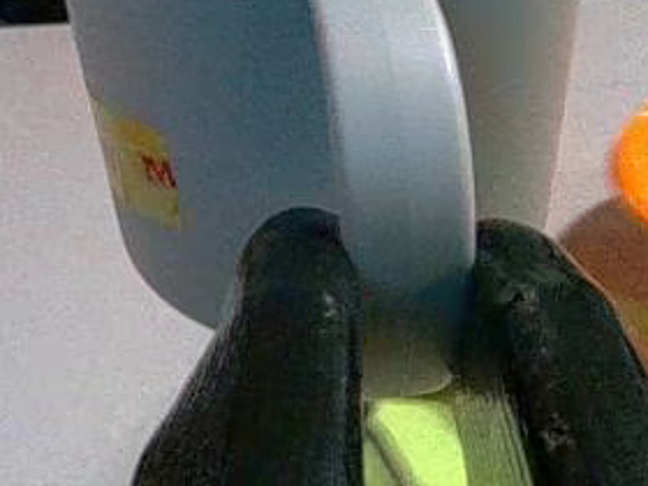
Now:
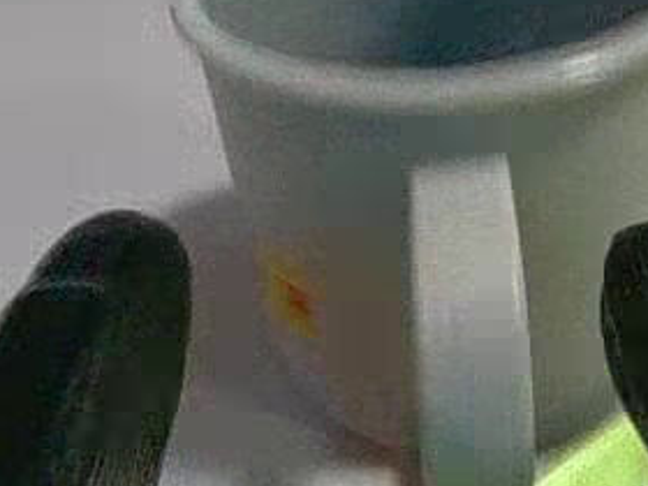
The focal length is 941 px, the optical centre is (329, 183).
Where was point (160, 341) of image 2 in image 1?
on the gripper
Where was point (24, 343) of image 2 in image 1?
on the gripper
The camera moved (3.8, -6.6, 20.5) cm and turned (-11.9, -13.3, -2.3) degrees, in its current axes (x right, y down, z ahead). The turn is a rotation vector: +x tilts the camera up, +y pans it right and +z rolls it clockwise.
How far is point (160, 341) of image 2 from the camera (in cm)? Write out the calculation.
In image 1: it moves with the camera, so can't triangulate
Depth: about 8.9 cm
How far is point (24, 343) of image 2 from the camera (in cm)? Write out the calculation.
In image 1: it moves with the camera, so can't triangulate
Depth: about 7.1 cm
